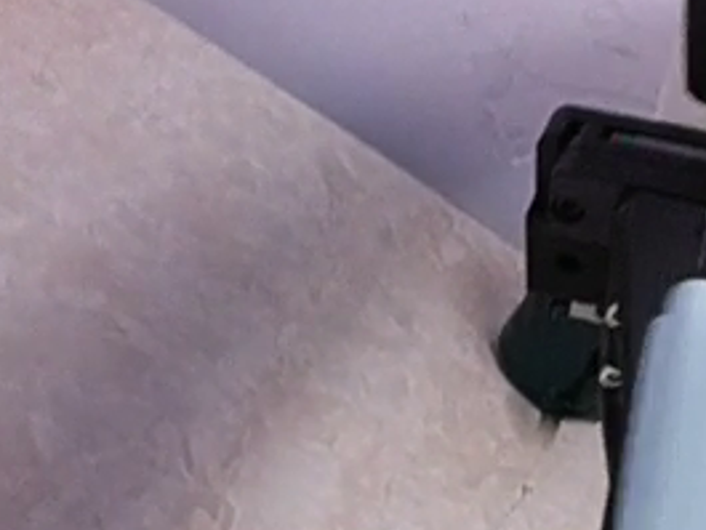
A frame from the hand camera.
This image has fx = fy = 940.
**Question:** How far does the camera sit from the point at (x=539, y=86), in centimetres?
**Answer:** Roughly 71.7 cm.

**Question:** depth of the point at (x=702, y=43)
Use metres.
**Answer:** 0.154 m or so.

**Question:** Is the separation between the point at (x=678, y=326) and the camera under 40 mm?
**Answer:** nope

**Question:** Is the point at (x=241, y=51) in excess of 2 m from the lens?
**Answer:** nope

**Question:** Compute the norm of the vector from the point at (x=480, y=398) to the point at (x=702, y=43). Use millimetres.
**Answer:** About 388 mm, straight-line.

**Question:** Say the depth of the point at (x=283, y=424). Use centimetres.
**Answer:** 43.4 cm from the camera.

